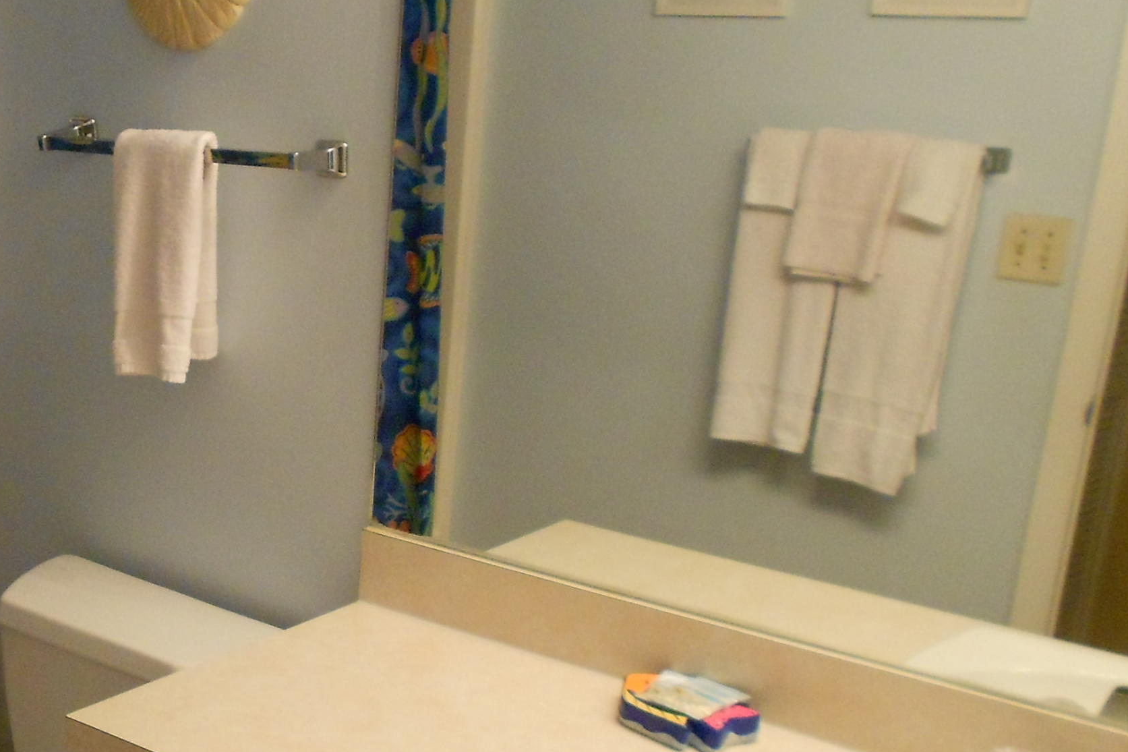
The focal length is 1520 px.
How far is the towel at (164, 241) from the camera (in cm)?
210.2
